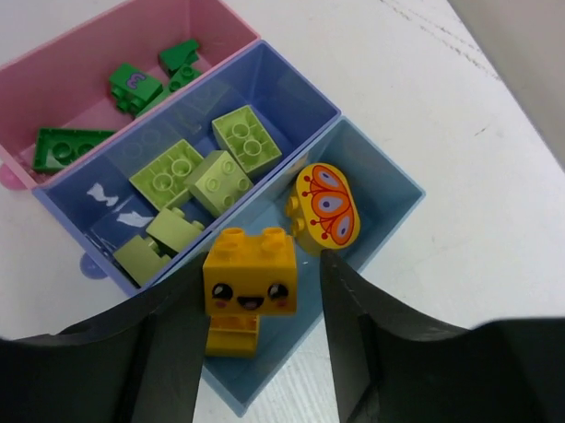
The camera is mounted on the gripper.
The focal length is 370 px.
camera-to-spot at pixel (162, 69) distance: 29.5 centimetres.
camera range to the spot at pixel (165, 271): 18.1 centimetres.
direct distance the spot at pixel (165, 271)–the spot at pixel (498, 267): 27.5 centimetres.
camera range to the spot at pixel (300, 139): 28.4 centimetres.
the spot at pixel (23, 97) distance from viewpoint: 21.9 centimetres.
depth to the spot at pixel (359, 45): 35.7 centimetres.
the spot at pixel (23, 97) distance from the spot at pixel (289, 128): 17.7 centimetres.
